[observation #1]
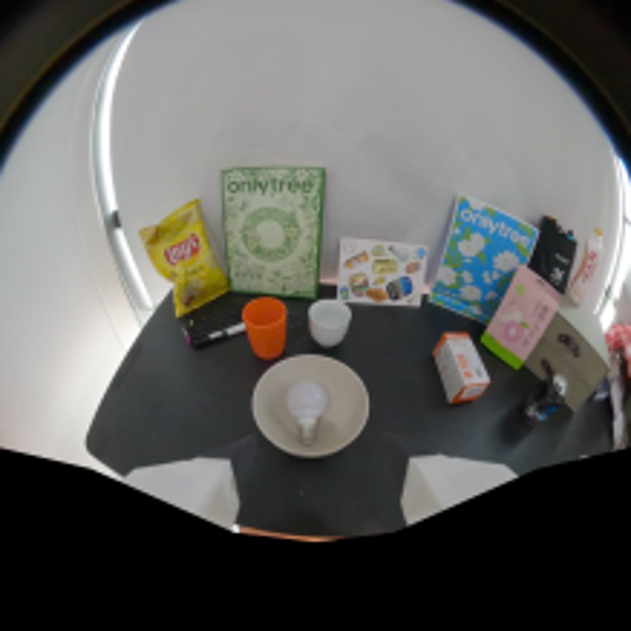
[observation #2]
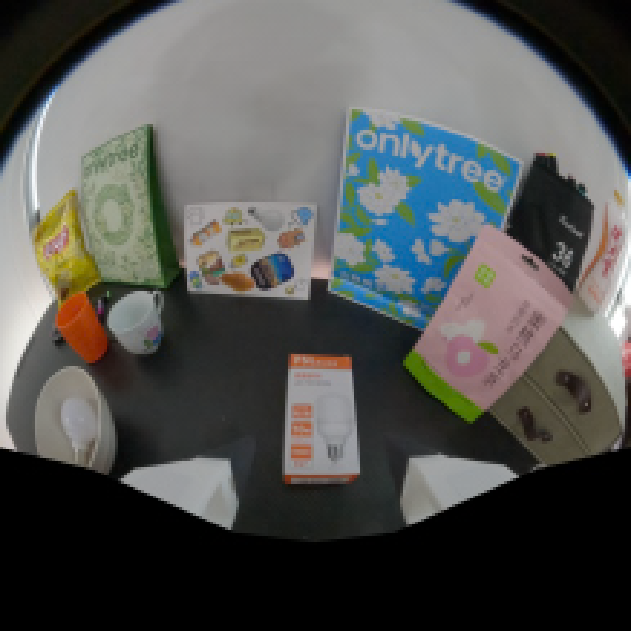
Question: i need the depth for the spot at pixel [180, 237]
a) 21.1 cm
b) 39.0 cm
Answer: b) 39.0 cm

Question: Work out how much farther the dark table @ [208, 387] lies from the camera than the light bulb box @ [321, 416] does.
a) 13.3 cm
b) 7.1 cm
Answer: b) 7.1 cm

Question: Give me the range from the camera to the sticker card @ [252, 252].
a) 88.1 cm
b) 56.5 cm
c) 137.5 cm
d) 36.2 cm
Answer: d) 36.2 cm

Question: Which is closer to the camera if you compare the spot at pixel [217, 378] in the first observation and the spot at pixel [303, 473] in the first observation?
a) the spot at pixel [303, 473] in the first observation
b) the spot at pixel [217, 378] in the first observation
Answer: a) the spot at pixel [303, 473] in the first observation

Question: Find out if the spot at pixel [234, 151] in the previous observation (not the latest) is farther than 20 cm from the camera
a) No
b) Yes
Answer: b) Yes

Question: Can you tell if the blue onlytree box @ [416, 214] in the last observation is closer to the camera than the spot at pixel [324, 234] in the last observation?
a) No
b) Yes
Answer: b) Yes

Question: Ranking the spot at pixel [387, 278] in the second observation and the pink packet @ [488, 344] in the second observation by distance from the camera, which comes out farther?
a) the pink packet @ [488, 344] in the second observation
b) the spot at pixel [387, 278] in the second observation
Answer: b) the spot at pixel [387, 278] in the second observation

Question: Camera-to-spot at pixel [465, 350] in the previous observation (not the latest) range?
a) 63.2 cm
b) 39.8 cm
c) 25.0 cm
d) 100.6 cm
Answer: b) 39.8 cm

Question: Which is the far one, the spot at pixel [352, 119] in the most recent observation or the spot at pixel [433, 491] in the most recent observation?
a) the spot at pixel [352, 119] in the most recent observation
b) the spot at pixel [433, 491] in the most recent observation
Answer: a) the spot at pixel [352, 119] in the most recent observation

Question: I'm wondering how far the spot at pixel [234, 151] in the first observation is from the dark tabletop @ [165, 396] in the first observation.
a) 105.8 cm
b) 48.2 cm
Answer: b) 48.2 cm

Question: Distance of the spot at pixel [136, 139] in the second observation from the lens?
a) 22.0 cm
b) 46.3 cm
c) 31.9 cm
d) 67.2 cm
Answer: a) 22.0 cm

